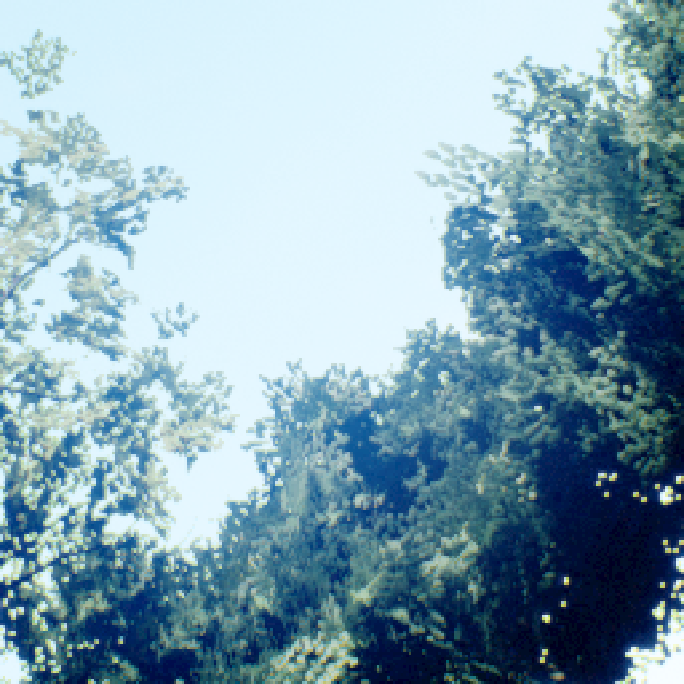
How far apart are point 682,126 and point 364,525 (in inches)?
1136

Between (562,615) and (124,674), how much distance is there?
19916mm

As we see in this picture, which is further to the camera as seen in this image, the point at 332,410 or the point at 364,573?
the point at 332,410

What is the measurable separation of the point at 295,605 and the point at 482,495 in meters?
9.00

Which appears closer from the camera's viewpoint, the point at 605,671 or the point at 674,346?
the point at 674,346

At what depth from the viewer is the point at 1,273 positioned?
15.9m

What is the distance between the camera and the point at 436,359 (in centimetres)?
5463

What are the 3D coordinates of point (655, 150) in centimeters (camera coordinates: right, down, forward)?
(808, -508, 2230)

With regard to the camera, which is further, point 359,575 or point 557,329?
point 359,575

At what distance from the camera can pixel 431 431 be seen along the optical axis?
4610cm

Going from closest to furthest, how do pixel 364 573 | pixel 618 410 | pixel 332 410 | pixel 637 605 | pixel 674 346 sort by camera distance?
pixel 674 346, pixel 618 410, pixel 364 573, pixel 637 605, pixel 332 410

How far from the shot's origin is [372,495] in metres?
46.9

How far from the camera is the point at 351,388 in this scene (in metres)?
46.8

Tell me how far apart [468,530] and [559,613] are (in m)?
5.75

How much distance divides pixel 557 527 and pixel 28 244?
31.4m

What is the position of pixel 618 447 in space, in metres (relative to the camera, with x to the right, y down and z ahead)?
(8.44, 3.02, 27.81)

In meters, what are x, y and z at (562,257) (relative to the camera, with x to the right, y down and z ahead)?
(7.05, -2.90, 28.08)

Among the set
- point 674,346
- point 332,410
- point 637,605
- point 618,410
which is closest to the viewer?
point 674,346

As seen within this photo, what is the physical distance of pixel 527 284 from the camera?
31377mm

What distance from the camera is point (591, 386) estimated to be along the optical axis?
2720cm

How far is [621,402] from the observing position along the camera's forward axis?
85.4 ft

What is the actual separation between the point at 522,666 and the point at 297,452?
14.8m

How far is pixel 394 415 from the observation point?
47.2m
